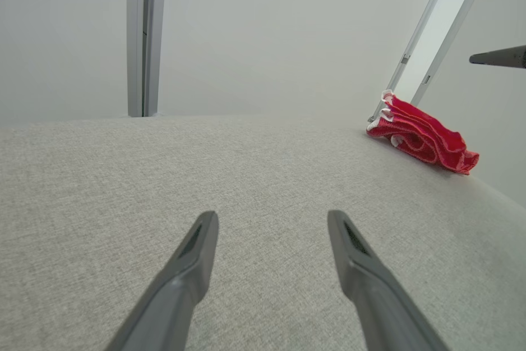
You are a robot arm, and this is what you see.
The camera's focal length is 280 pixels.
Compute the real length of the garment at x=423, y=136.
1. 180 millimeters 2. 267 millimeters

1

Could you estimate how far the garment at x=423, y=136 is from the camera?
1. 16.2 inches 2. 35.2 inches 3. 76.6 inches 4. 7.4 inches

1

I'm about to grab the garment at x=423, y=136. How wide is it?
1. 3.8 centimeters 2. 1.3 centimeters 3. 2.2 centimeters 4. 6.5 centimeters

4

